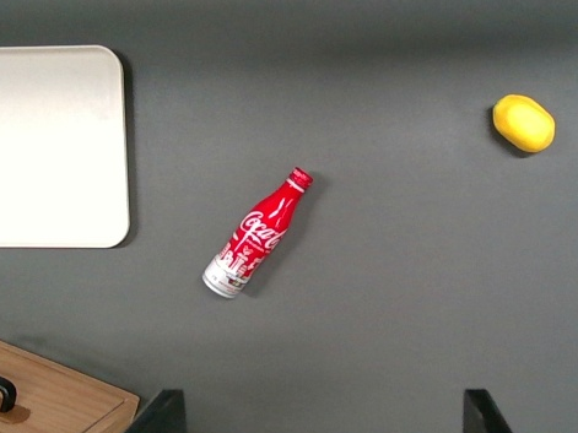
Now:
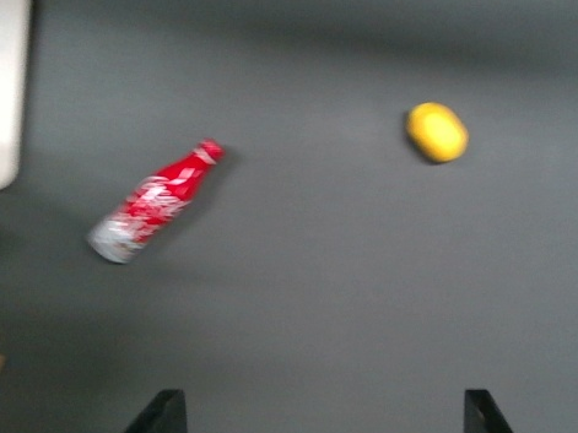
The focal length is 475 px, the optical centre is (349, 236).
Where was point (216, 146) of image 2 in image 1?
[303, 174]
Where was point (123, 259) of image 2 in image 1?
[232, 294]
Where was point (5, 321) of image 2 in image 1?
[138, 364]
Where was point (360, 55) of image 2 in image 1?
[432, 60]
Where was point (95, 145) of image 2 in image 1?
[194, 191]
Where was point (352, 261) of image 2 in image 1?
[453, 268]
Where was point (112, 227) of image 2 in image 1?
[220, 265]
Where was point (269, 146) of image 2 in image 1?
[354, 166]
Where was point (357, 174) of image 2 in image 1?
[446, 179]
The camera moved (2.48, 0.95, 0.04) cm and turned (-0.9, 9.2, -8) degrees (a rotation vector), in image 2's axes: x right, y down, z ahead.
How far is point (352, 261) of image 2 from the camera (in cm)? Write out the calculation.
In image 1: (453, 268)
Lens distortion: small
Without the rotation = (453, 268) rotated by (0.9, -9.2, 8) degrees = (371, 269)
Parallax in x = 371 - 352 = 19 px
Pixels from centre = 371 - 349 = 22 px
Depth = (focal length × move right - pixels from centre × move ahead) / parallax = (475 × 2.48 - 22 × 0.04) / 19 = (1178 - 0.88) / 19 = 1177.12 / 19 = 62.0 cm
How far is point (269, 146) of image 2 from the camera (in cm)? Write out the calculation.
In image 1: (354, 166)
Lens distortion: small
Without the rotation = (354, 166) rotated by (0.9, -9.2, 8) degrees = (288, 154)
Parallax in x = 288 - 269 = 19 px
Pixels from centre = 288 - 349 = -61 px
Depth = (focal length × move right - pixels from centre × move ahead) / parallax = (475 × 2.48 - (-61) × 0.04) / 19 = (1178 - (-2.44)) / 19 = 1180.44 / 19 = 62.1 cm
